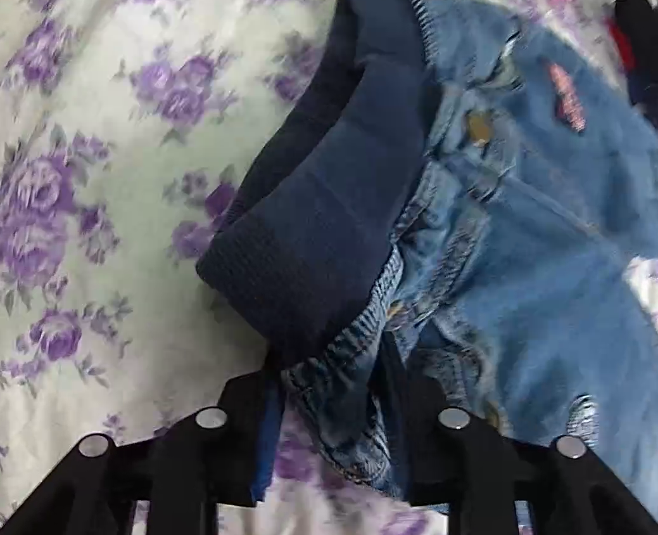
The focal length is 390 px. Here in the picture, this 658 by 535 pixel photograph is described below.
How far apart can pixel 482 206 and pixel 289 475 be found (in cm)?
13.8

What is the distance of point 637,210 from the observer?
22.2 centimetres

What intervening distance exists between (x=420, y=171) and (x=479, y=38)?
125 millimetres

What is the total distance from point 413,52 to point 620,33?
0.452 metres

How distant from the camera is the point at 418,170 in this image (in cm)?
15.3

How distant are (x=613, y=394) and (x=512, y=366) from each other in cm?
10.3

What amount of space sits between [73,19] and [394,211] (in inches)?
7.49

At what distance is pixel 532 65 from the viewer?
216mm

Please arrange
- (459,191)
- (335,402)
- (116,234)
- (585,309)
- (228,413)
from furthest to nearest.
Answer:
(585,309)
(459,191)
(116,234)
(335,402)
(228,413)

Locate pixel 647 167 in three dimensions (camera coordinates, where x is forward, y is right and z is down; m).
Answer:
(0.250, 0.282, -0.084)

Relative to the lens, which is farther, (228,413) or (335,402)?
(335,402)

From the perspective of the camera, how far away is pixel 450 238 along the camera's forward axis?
155mm

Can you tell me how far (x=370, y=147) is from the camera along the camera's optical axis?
148 mm

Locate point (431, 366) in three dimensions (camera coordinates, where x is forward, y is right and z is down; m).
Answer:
(0.147, 0.040, 0.039)

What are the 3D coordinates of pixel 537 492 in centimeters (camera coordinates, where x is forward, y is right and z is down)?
(6.4, 4.4, 4.8)

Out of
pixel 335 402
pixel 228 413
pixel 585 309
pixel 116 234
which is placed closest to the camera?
pixel 228 413

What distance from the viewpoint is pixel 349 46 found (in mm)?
182

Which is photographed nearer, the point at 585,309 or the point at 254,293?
the point at 254,293

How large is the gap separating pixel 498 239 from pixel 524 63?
0.146 meters

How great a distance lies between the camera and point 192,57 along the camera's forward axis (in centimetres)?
16.2

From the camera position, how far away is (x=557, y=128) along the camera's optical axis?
0.212 m

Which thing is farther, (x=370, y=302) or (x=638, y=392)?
(x=638, y=392)

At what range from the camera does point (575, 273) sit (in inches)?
7.05
